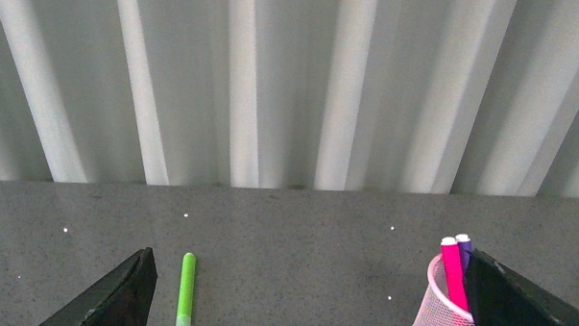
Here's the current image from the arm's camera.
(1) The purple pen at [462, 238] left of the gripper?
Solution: No
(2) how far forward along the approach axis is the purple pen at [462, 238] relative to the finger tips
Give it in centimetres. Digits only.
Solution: 20.9
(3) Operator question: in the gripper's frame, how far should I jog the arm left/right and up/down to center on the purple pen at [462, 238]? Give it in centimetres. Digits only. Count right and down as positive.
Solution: [17.2, 15.6]
